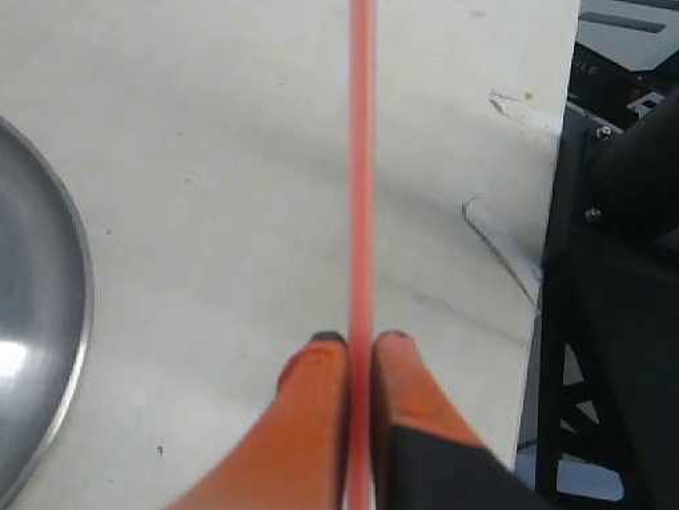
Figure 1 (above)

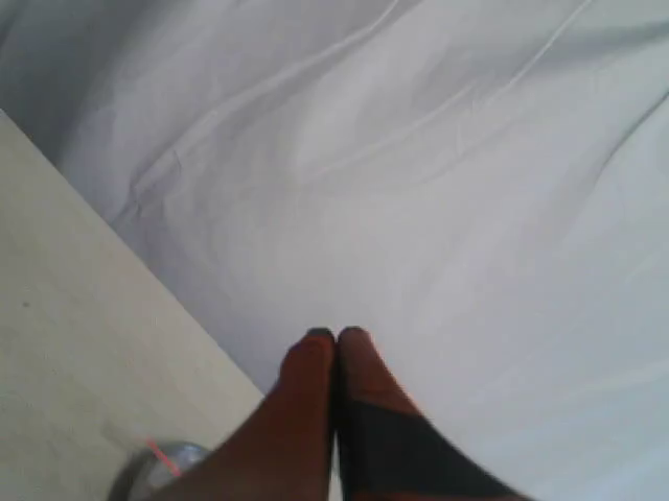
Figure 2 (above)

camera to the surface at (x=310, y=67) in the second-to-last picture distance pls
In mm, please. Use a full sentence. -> Along the camera's viewing axis, the surface at (x=310, y=67) in the second-to-last picture is 386 mm out.
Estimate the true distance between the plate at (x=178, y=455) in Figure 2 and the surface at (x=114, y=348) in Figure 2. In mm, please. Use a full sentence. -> The plate at (x=178, y=455) in Figure 2 and the surface at (x=114, y=348) in Figure 2 are 122 mm apart.
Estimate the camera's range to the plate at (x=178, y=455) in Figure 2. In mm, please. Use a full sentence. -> In camera coordinates, the plate at (x=178, y=455) in Figure 2 has a depth of 496 mm.
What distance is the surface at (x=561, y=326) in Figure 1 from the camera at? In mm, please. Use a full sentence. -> Measured from the camera, the surface at (x=561, y=326) in Figure 1 is 381 mm away.
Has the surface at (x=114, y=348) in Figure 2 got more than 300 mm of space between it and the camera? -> yes
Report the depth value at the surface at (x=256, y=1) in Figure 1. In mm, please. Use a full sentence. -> The picture puts the surface at (x=256, y=1) in Figure 1 at a depth of 397 mm.
